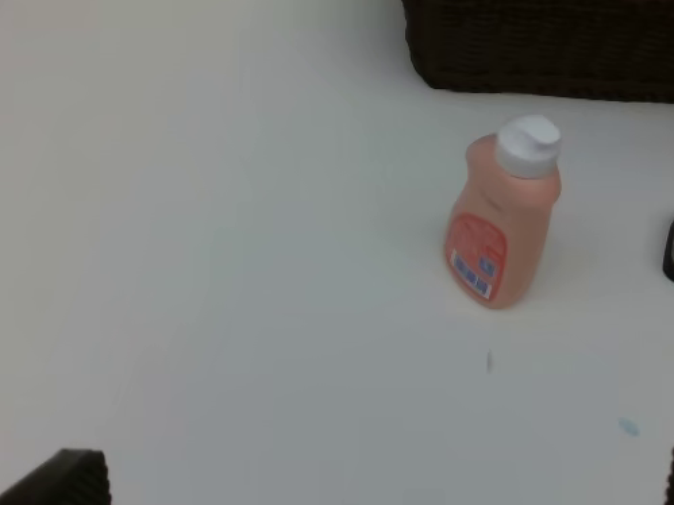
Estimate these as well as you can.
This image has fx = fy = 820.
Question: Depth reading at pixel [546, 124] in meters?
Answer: Roughly 0.351 m.

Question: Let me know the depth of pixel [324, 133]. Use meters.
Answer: Looks like 0.499 m.

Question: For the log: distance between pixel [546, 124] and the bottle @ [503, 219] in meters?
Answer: They're about 0.049 m apart.

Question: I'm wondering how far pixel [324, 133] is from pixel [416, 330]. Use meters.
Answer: My estimate is 0.146 m.

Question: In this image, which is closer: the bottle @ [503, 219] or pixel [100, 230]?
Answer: The closer one is the bottle @ [503, 219].

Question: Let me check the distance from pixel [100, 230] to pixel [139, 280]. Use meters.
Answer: Estimated: 0.040 m.

